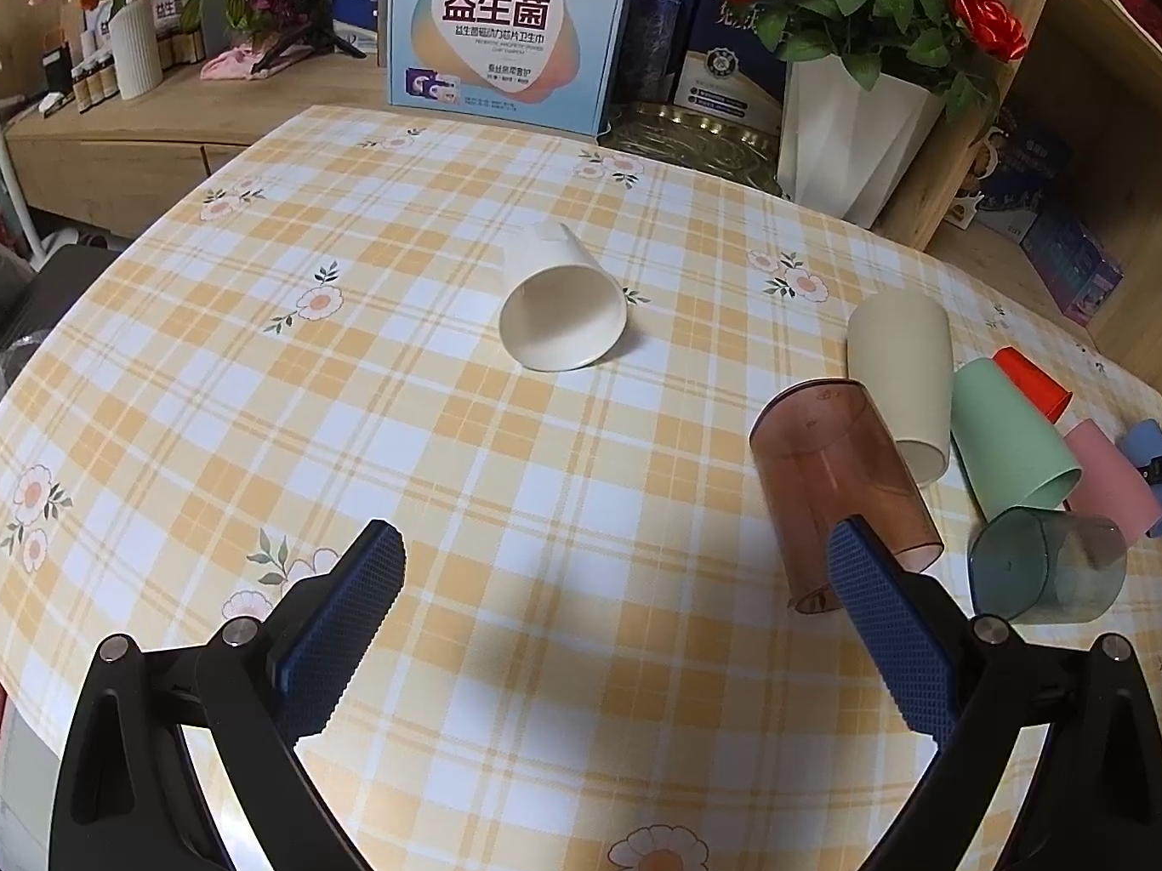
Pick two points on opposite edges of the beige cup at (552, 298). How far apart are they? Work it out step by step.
Physical size ≈ 6.2 cm
Edge pixels: (502, 343), (595, 261)
Size in the image = √((595 − 502)² + (343 − 261)²) = 124 px
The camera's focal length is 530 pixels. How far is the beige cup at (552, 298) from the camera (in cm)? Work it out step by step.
Distance from the camera = focal length × physical size / size in the image = 530 × 6.2 / 124 = 26.5 cm
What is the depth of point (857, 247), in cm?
44.4
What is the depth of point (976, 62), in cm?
31.2
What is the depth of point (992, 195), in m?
0.633
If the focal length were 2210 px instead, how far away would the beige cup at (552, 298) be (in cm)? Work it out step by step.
Distance from the camera = focal length × physical size / size in the image = 2210 × 6.2 / 124 = 110.5 cm
